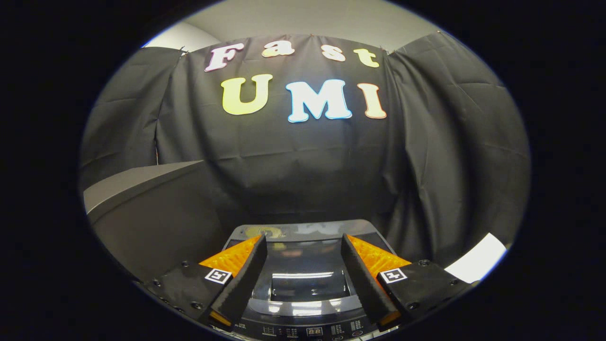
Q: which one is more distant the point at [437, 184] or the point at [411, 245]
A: point at [411, 245]
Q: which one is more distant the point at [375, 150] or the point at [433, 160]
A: point at [375, 150]
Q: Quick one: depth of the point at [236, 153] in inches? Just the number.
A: 31.0
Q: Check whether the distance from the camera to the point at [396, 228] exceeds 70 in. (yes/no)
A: no
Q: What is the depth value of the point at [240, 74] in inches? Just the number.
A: 28.2
